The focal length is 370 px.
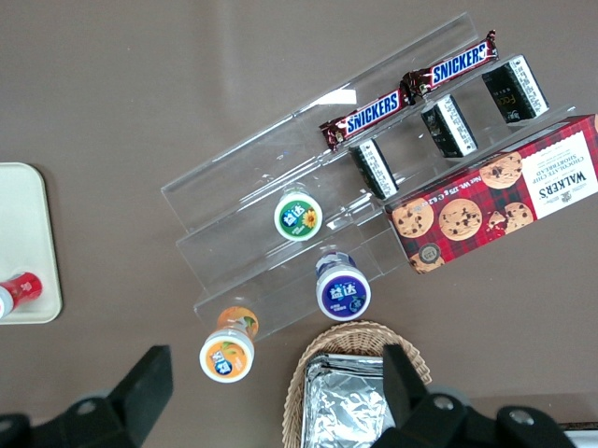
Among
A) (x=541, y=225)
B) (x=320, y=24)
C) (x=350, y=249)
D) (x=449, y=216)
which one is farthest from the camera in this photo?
(x=541, y=225)

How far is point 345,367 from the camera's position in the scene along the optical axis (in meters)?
0.564

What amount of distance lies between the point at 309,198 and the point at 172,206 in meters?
0.278

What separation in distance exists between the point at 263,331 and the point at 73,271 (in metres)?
0.321

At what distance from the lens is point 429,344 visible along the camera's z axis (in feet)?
2.020

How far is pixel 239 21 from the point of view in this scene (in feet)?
1.721

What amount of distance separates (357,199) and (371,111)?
16.6 centimetres

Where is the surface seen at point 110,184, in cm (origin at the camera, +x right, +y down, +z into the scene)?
(-29.1, -5.6, 55.9)

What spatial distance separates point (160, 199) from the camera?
1.852ft

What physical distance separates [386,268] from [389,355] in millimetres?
417

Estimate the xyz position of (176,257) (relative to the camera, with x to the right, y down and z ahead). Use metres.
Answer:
(-0.202, 0.056, 0.582)

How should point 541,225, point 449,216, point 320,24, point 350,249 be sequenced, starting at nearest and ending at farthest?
point 449,216 < point 350,249 < point 320,24 < point 541,225

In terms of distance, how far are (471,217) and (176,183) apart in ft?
1.339

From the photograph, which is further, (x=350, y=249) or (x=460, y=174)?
(x=350, y=249)

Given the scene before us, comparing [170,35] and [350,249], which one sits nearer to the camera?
[350,249]

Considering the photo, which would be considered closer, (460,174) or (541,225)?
(460,174)

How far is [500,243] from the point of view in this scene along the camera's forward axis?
58.2 centimetres

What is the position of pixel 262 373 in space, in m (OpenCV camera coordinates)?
(-0.071, 0.255, 0.621)

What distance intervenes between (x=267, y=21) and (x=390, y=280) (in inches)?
16.77

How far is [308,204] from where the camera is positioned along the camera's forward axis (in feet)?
1.252

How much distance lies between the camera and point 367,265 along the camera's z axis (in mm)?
503

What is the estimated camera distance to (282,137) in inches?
21.53

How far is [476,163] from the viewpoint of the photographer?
1.294 ft
